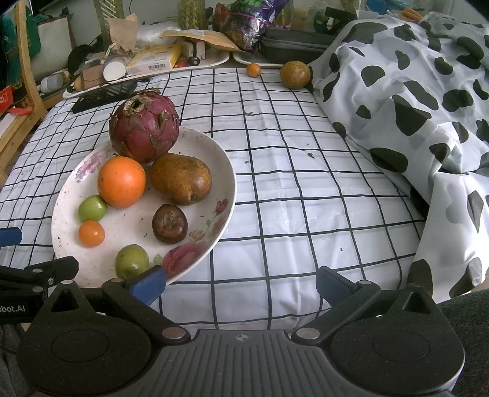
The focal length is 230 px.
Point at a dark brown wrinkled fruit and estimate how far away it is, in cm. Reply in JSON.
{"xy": [170, 223], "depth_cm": 18.9}
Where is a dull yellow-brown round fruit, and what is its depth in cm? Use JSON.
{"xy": [295, 74], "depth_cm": 33.4}
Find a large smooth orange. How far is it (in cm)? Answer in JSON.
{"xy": [121, 181], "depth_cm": 18.7}
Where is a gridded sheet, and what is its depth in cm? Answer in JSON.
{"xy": [275, 189], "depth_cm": 23.7}
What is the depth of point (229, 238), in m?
0.208
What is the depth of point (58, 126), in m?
0.328
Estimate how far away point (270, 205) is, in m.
0.227
